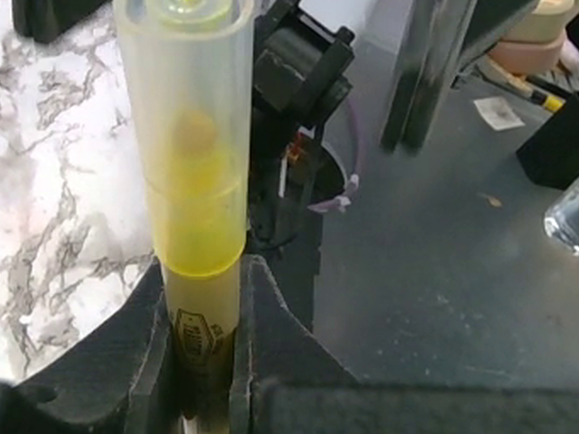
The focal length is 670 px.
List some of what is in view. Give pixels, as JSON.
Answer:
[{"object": "clear cap", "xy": [185, 94]}]

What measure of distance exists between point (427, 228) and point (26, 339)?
0.388m

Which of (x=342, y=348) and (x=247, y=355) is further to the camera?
(x=342, y=348)

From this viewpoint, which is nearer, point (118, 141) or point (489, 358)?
point (118, 141)

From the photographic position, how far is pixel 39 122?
1.637ft

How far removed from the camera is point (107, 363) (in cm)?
8.5

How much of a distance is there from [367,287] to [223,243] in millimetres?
488

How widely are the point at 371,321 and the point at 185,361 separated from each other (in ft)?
1.482

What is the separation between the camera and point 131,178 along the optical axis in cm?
51.0

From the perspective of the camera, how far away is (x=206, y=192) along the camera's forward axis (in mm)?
71

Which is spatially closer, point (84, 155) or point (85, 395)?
point (85, 395)

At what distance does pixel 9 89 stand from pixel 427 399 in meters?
0.532

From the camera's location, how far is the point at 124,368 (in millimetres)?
83

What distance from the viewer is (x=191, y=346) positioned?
0.106 metres

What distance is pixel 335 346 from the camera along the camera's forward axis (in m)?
0.509

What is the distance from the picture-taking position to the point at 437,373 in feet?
1.784

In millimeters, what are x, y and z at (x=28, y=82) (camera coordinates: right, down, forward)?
(-210, -108, 516)

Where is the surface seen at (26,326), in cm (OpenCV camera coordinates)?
(-16.3, 6.8, 40.3)
